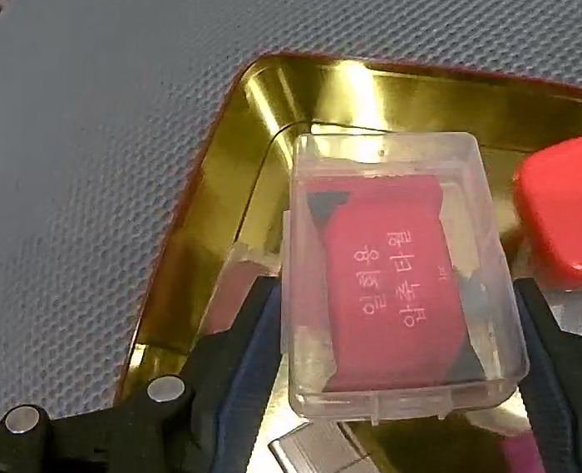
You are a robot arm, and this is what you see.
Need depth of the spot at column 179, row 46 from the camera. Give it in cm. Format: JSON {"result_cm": 27.1}
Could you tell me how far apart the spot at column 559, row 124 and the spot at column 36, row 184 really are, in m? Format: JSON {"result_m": 0.263}
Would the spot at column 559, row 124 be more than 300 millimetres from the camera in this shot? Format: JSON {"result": false}
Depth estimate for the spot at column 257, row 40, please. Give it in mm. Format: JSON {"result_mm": 255}
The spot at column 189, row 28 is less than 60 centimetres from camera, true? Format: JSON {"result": true}
